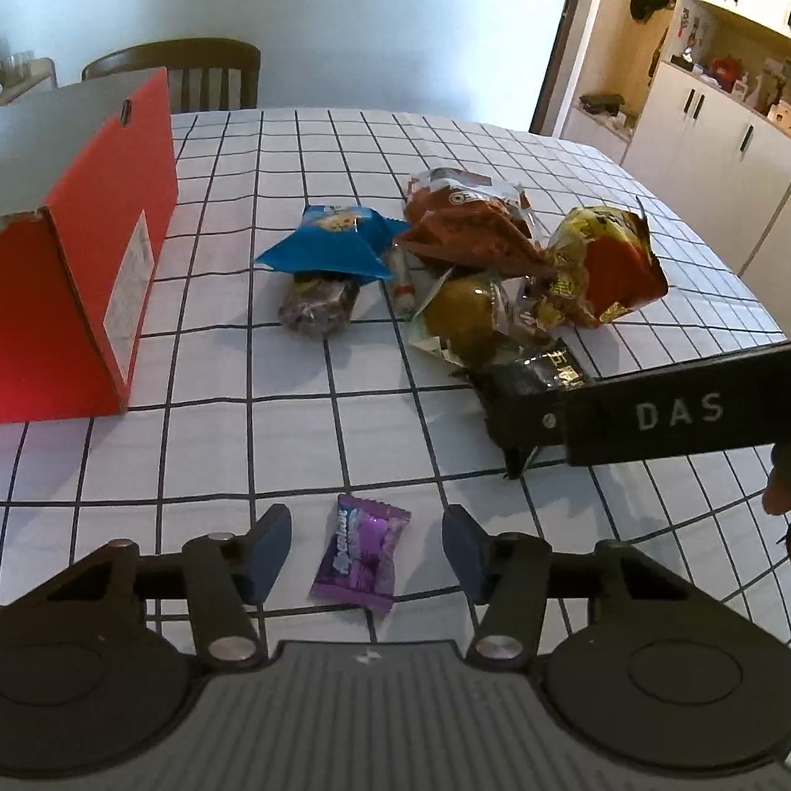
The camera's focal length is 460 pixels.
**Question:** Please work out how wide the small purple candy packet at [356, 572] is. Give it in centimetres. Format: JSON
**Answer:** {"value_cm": 2.3}

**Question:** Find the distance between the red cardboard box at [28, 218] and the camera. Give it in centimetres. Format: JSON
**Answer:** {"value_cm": 9.8}

